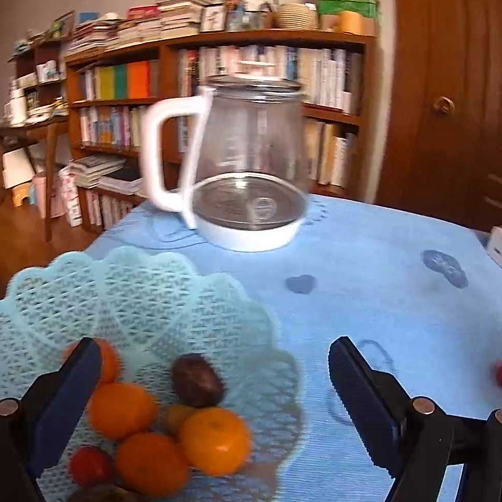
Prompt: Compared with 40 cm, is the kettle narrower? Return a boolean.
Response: True

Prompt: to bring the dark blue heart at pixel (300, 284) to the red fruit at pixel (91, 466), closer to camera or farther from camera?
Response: Closer

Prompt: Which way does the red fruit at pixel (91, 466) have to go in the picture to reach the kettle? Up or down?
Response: Up

